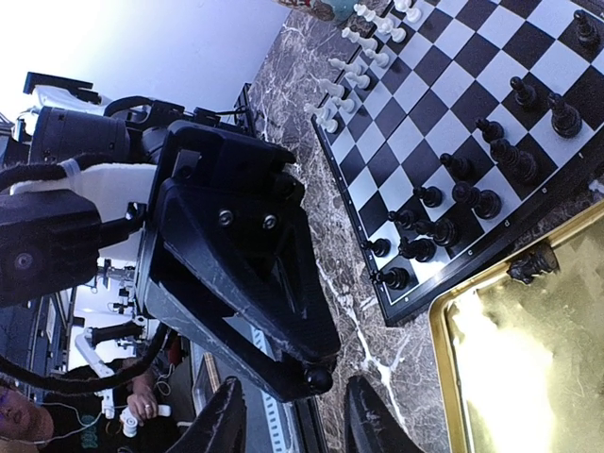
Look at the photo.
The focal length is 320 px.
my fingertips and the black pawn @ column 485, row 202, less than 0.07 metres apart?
No
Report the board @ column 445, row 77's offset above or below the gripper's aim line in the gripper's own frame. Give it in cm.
Up: 10 centimetres
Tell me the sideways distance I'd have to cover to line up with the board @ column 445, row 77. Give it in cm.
Right: 12 centimetres
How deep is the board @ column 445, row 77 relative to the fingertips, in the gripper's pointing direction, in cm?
19 centimetres
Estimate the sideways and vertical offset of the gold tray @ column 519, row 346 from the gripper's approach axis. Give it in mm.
Right: 139 millimetres; down: 47 millimetres
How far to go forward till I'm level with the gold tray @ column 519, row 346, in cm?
5 centimetres
